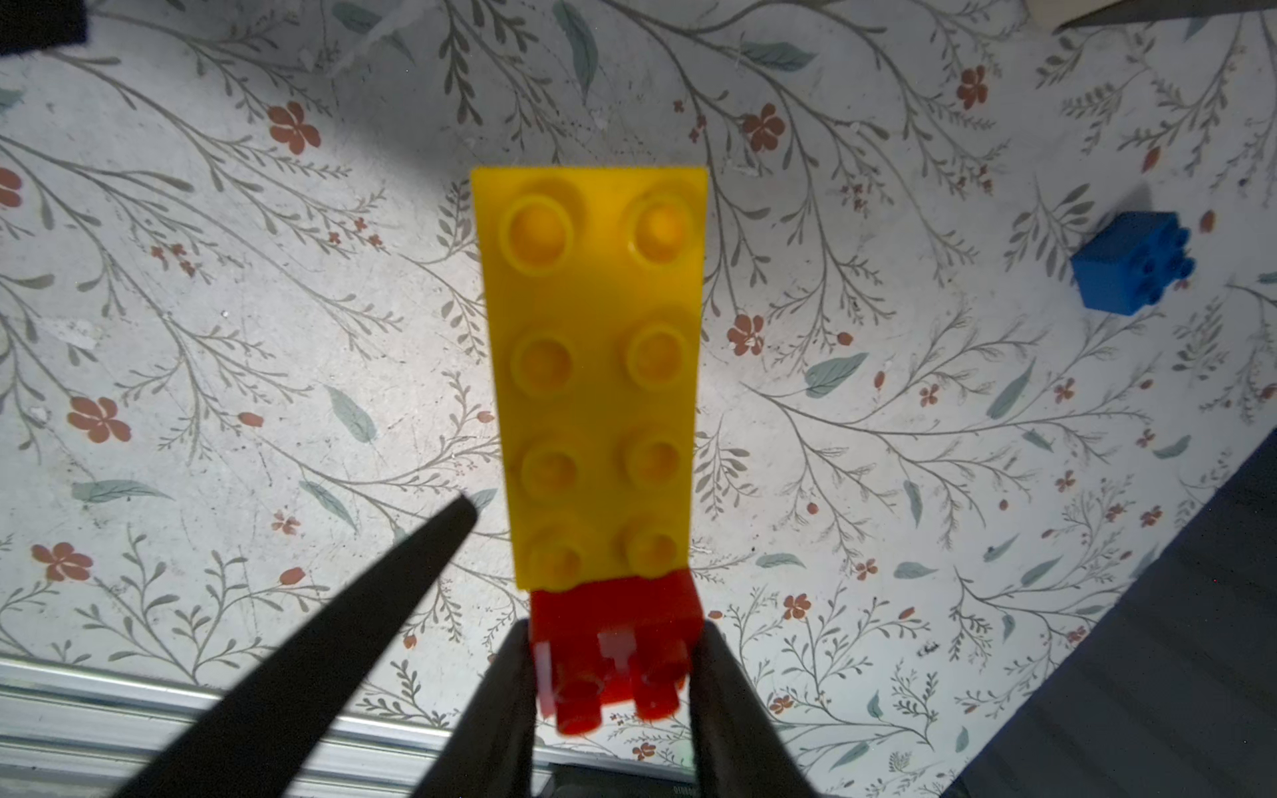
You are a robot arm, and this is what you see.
To fit around the yellow lego brick at [592, 239], the fingers should spread 3.3 centimetres.
The true length of the yellow lego brick at [592, 239], not its pixel size, is 6.5 centimetres.
